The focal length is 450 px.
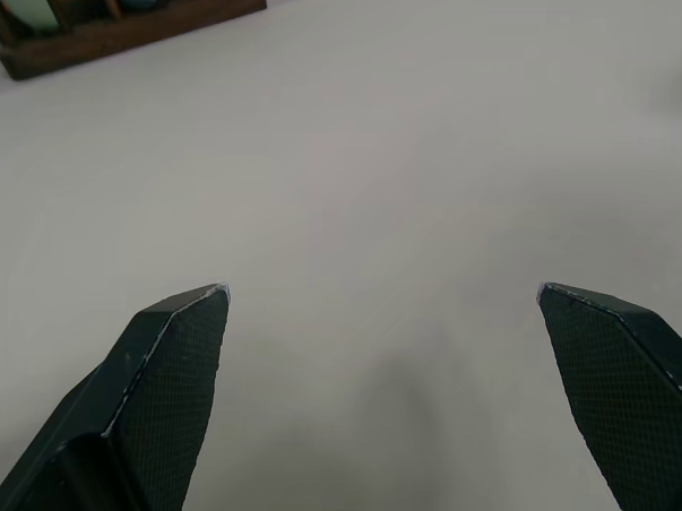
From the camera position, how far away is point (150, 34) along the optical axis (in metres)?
0.36

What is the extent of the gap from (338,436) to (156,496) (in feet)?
0.20

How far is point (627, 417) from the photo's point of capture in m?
0.07

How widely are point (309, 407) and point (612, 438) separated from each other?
7.4 cm

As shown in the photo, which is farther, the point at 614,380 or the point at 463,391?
the point at 463,391

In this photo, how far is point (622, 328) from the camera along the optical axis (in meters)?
0.07

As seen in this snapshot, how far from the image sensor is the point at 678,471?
0.06 m

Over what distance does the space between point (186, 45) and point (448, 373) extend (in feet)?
1.13

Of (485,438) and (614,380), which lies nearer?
(614,380)

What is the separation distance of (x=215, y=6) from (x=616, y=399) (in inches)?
16.13

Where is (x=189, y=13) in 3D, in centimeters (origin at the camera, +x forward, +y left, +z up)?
(36.5, 12.4, 20.0)

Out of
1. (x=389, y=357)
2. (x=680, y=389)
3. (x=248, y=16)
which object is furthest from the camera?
(x=248, y=16)

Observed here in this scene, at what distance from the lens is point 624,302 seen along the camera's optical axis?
0.264 ft

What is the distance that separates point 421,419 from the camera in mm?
119

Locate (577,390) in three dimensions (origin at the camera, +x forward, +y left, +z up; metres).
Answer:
(0.085, -0.046, -0.026)

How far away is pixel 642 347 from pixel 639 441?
14 mm

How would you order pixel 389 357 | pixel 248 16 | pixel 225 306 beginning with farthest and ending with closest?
pixel 248 16
pixel 389 357
pixel 225 306

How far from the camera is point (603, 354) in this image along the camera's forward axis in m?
0.08

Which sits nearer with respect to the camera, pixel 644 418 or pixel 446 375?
pixel 644 418

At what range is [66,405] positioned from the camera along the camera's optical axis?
0.196ft

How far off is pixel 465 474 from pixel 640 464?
0.04 meters

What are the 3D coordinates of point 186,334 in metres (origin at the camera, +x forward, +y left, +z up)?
(0.077, 0.027, -0.014)

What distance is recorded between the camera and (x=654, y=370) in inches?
2.54
